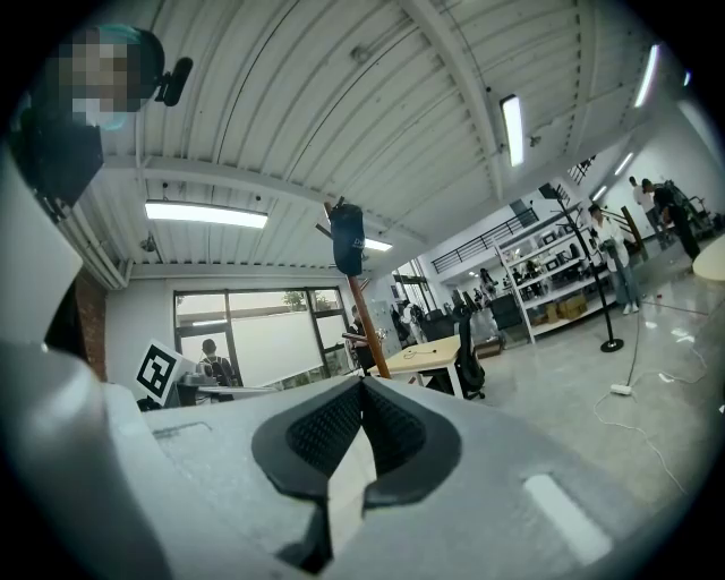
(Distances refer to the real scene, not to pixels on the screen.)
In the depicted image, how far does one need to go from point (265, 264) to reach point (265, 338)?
133.5 centimetres

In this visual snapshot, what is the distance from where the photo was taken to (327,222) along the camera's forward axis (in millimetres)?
2388

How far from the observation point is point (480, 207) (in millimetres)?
2884

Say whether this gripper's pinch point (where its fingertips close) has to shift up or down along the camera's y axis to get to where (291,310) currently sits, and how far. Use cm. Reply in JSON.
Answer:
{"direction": "down", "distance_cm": 27.2}

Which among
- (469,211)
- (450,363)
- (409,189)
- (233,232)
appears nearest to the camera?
(450,363)

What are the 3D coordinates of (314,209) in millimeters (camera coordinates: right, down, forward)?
(-652, -1043, 1895)

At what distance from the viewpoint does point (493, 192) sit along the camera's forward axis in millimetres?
2564

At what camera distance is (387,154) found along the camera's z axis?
1.56 m

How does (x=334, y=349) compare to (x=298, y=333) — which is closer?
(x=298, y=333)

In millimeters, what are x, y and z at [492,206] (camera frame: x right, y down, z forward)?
(2463, -1757, 2744)

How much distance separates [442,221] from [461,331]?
8.899 feet

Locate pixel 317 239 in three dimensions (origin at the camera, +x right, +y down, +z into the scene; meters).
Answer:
(-0.834, -0.919, 2.696)

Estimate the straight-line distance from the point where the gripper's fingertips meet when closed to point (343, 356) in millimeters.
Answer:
3966

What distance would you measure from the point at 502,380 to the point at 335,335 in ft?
10.54

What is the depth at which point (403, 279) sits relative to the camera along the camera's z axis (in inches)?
205.44

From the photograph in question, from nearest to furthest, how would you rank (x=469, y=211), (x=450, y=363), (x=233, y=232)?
(x=450, y=363) < (x=233, y=232) < (x=469, y=211)

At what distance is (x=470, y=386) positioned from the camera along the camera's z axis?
4.111 ft

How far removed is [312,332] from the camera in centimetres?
344.3

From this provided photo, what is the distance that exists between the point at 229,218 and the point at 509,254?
3898 millimetres

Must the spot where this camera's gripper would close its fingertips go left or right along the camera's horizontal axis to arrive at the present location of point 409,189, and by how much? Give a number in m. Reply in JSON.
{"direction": "right", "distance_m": 0.598}

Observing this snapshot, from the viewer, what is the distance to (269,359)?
2.68 metres

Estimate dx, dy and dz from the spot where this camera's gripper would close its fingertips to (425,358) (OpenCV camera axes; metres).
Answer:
(0.553, 0.555, 1.431)

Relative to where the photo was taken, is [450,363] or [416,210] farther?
[416,210]

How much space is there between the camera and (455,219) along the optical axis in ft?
10.70

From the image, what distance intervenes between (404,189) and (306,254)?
2.00 metres

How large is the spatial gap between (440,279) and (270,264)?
5134 mm

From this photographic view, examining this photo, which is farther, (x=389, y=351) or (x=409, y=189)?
(x=389, y=351)
